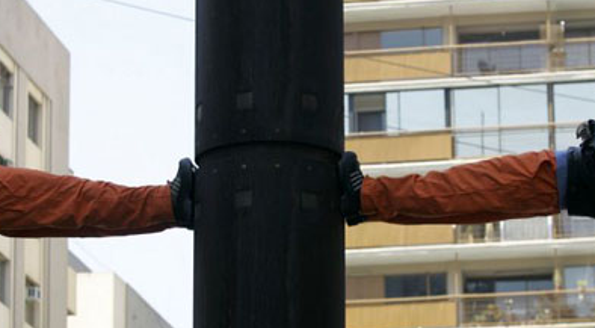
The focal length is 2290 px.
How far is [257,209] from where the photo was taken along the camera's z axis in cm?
821

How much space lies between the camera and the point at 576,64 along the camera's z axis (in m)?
76.1

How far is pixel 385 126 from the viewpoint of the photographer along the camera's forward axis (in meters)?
76.1

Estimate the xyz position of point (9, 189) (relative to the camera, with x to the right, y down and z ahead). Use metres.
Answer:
(-1.08, 0.10, 8.54)

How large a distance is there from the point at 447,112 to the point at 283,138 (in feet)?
223

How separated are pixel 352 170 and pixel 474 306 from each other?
6545 centimetres

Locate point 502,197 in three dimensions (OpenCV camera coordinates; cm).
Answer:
(75, 12, 836)

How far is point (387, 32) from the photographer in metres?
77.7

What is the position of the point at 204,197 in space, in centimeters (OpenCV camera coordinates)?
(-34, 12, 832)

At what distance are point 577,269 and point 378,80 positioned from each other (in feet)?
30.0

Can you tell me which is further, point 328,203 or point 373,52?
point 373,52

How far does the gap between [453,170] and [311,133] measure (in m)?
0.55

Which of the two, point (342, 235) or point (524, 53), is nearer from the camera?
point (342, 235)

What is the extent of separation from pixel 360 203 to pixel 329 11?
73cm

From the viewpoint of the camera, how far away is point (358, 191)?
834 centimetres

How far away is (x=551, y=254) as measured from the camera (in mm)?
73539

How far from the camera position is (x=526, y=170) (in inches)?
329

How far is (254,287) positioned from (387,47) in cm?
6948

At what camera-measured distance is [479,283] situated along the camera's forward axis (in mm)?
74459

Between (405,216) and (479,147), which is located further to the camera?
(479,147)

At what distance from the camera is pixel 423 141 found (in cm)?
7528
